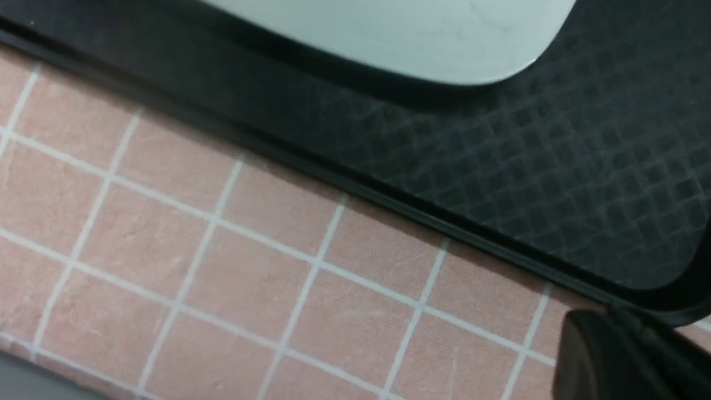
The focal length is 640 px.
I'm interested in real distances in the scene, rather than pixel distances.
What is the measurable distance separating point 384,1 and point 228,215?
0.115m

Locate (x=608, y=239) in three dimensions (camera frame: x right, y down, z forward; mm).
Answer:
(109, 17, 274)

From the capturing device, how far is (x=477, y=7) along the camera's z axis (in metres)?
0.278

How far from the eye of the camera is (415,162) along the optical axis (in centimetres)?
27.6

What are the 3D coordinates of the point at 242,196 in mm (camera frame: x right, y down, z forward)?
(-49, -1, 279)

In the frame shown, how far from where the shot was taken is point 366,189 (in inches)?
10.73

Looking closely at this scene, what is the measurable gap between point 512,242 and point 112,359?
0.178m

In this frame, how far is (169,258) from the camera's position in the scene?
0.279 meters

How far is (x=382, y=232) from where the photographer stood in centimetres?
27.8

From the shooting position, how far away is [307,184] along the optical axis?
279 mm

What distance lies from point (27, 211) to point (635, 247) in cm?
26.1

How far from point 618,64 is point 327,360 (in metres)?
0.180

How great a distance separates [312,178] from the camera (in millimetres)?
279

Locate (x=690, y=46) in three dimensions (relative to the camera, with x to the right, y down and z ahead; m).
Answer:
(0.146, -0.067, 0.278)

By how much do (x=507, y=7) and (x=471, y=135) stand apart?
5.8 cm

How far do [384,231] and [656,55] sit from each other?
142 millimetres

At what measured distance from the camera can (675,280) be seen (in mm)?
273

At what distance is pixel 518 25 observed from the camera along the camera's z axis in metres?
0.277
